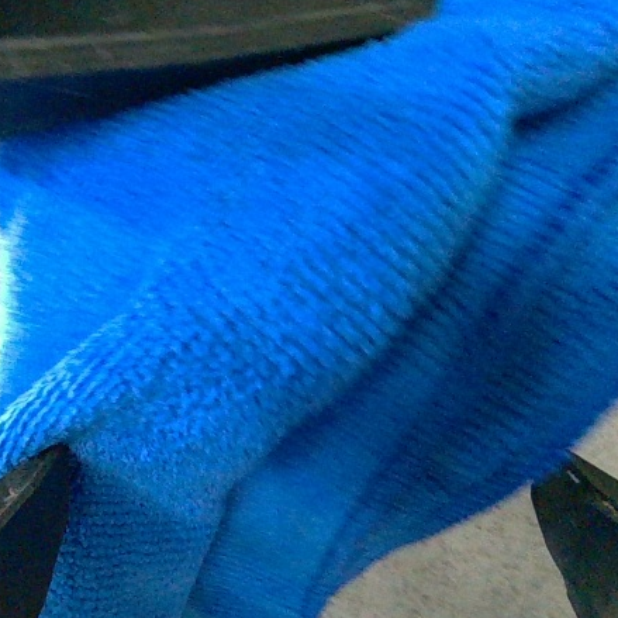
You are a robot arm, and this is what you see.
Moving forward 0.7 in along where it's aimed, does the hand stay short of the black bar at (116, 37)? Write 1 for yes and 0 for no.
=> 0
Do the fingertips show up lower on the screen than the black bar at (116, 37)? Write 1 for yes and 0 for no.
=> 1
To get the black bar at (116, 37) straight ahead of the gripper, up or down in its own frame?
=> up
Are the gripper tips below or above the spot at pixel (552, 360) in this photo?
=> below
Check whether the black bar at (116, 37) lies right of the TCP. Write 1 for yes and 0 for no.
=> 0
